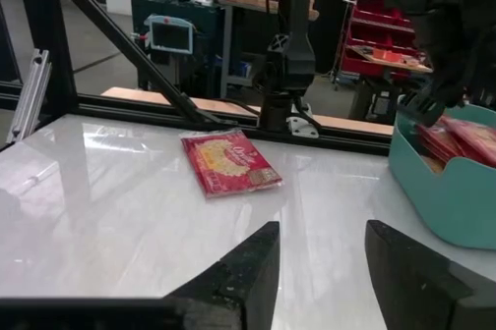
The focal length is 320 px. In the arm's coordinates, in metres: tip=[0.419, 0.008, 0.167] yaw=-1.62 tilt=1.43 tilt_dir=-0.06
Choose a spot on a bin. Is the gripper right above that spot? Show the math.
Bin: pixel (466, 205)
Going straight down, the gripper lands: below the picture
Gap right in the picture: about 0.204 m
Gap up in the picture: about 0.214 m
Picture right, in the arm's axes = (cos(yaw), sin(yaw)) = (cos(-1.62), sin(-1.62)) = (-0.049, -0.999)
Picture up, in the arm's axes = (-sin(yaw), cos(yaw)) = (0.999, -0.049)
Move = gap right * picture right + gap up * picture up = 0.204 * (-0.049, -0.999) + 0.214 * (0.999, -0.049) = (0.204, -0.214) m
New position = tip + move = (0.419, 0.008) + (0.204, -0.214) = (0.623, -0.206) m
Length of the move = sqrt(0.204^2 + (-0.214)^2) = 0.296 m
Lined up (within 0.02 m)? 0.296 >= 0.02, so no
